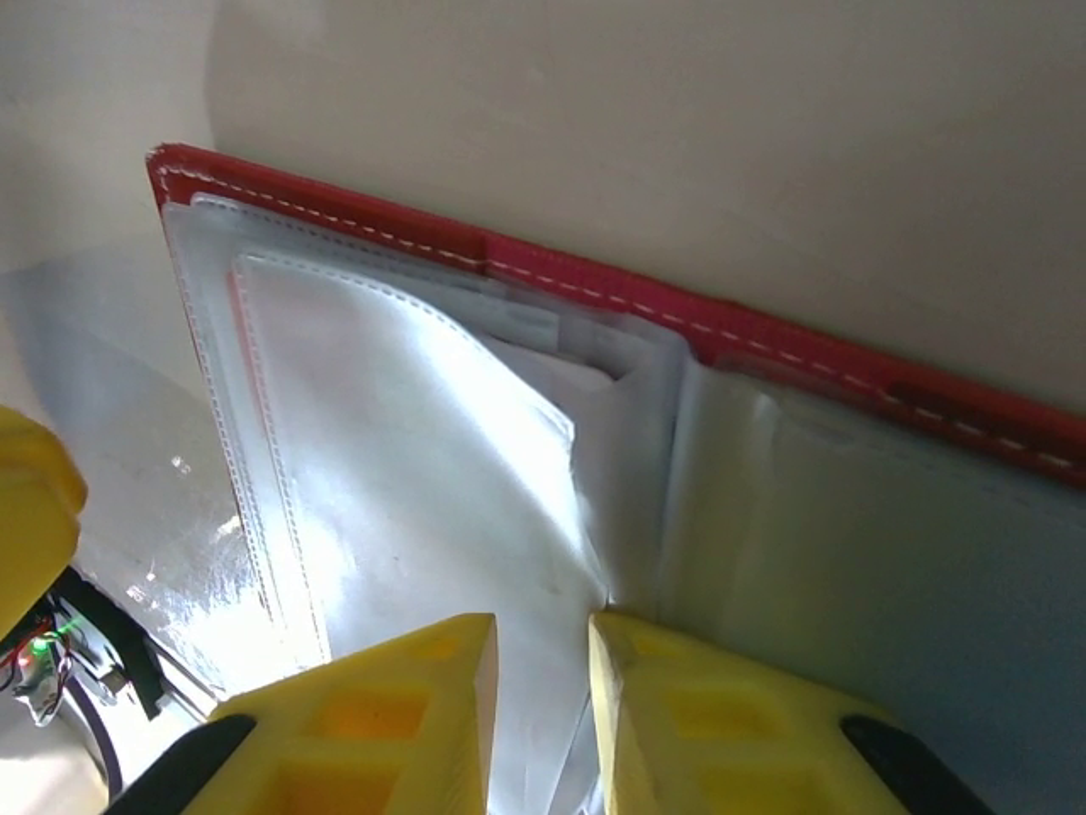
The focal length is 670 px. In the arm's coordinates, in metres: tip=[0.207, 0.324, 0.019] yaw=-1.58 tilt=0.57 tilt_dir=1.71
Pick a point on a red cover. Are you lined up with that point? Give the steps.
Red cover: pixel (594, 281)
Where the gripper would land: (559, 633)
Error right in the image ≈ 0.002 m
Error up in the image ≈ 0.053 m
Image right, in the arm's axes = (cos(yaw), sin(yaw)) = (cos(-1.58), sin(-1.58)) = (-0.009, -1.000)
Image up, in the arm's axes = (-sin(yaw), cos(yaw)) = (1.000, -0.009)
Move = error right · image right + error up · image up = 0.002 · (-0.009, -1.000) + 0.053 · (1.000, -0.009) = (0.053, -0.002) m
Goal = tip + move = (0.207, 0.324) + (0.053, -0.002) = (0.260, 0.322) m
Distance to move = √(0.053² + (-0.002)²) = 0.053 m
Lined up (within 0.02 m)? 0.053 ≥ 0.02, so no
